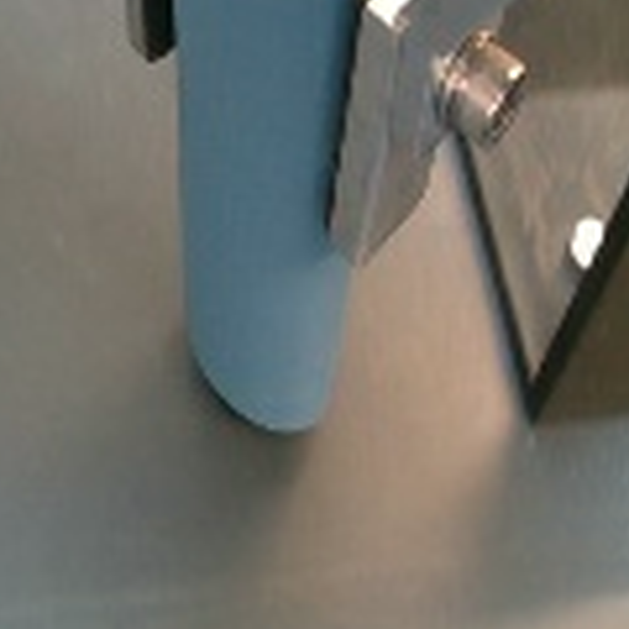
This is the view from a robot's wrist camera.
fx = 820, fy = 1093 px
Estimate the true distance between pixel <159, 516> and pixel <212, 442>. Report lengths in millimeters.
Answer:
19 mm
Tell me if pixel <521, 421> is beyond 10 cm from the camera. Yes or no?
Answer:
yes
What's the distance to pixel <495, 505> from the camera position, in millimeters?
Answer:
202 mm
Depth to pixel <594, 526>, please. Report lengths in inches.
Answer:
8.0 in
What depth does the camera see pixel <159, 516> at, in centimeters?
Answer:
19.1 cm
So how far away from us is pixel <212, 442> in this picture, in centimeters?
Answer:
20.0 cm
